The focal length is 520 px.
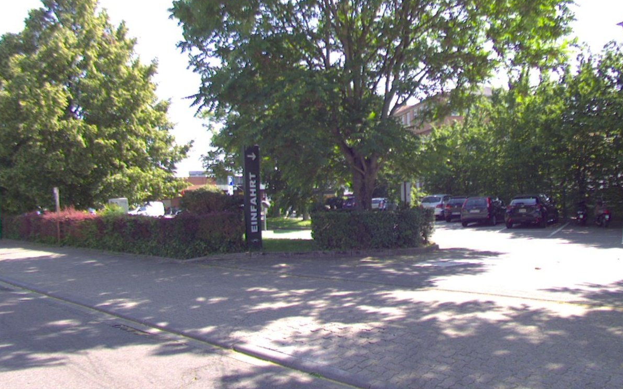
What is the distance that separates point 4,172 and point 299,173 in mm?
15894

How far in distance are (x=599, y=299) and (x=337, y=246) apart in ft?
24.8

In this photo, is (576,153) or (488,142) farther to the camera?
(488,142)

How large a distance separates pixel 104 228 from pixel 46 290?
241 inches

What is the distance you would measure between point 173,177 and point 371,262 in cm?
1647

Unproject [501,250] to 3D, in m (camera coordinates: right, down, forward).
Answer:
(5.50, 1.57, 14.75)

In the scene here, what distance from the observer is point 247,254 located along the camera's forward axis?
13.3 m

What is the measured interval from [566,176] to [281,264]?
1782 cm

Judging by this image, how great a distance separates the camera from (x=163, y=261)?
13.7m

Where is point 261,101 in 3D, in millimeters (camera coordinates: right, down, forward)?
(-1110, -2050, 12139)

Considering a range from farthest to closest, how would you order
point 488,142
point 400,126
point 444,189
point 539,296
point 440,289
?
point 444,189
point 488,142
point 400,126
point 440,289
point 539,296

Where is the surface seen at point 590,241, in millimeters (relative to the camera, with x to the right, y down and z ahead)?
(8849, 1458, 15938)

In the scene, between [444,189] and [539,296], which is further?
[444,189]

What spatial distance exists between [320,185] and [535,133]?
15.6m

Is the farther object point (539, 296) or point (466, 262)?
point (466, 262)

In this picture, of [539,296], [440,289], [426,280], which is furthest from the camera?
[426,280]

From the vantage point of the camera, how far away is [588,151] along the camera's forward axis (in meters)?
22.6

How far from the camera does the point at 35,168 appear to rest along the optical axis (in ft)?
72.5

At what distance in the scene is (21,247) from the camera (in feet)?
67.4

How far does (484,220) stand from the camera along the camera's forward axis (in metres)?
24.9

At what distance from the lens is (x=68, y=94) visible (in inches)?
906

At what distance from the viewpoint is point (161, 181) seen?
23548mm

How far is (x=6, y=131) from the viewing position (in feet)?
77.6
